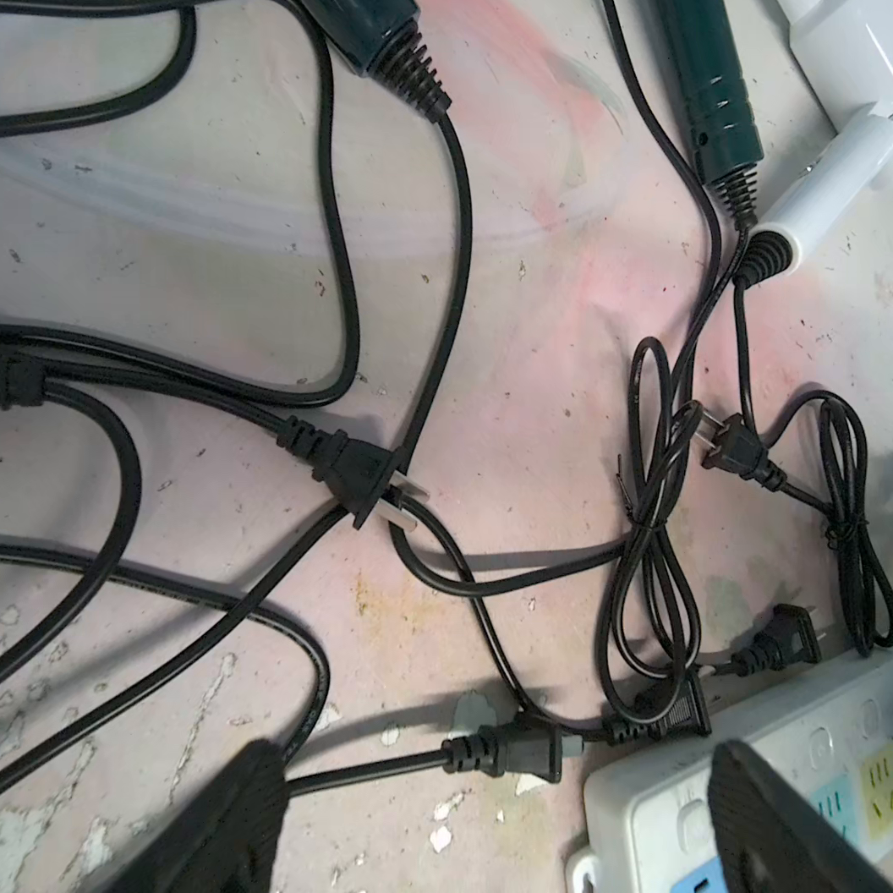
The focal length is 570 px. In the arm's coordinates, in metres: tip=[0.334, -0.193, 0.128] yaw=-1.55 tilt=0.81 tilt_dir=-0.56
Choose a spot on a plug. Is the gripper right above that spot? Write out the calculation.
Plug: pixel (352, 464)
Where the gripper would land: (332, 640)
Offset right in the picture: about -0.001 m
Offset up in the picture: about 0.053 m
Picture right, in the arm's axes = (cos(yaw), sin(yaw)) = (cos(-1.55), sin(-1.55)) = (0.021, -1.000)
Picture up, in the arm's axes = (-sin(yaw), cos(yaw)) = (1.000, 0.021)
Move = offset right * picture right + offset up * picture up = -0.001 * (0.021, -1.000) + 0.053 * (1.000, 0.021) = (0.053, 0.002) m
Goal = tip + move = (0.334, -0.193) + (0.053, 0.002) = (0.387, -0.191) m
Length of the move = sqrt(0.053^2 + 0.002^2) = 0.053 m
Lined up (within 0.02 m)? 0.053 >= 0.02, so no
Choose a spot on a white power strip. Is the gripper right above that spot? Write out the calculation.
White power strip: pixel (836, 729)
Where the gripper would land: (332, 640)
Offset right in the picture: about 0.227 m
Offset up in the picture: about -0.052 m
Picture right, in the arm's axes = (cos(yaw), sin(yaw)) = (cos(-1.55), sin(-1.55)) = (0.021, -1.000)
Picture up, in the arm's axes = (-sin(yaw), cos(yaw)) = (1.000, 0.021)
Move = offset right * picture right + offset up * picture up = 0.227 * (0.021, -1.000) + (-0.052) * (1.000, 0.021) = (-0.047, -0.228) m
Goal = tip + move = (0.334, -0.193) + (-0.047, -0.228) = (0.287, -0.421) m
Length of the move = sqrt((-0.047)^2 + (-0.228)^2) = 0.233 m
Lined up (within 0.02 m)? 0.233 >= 0.02, so no
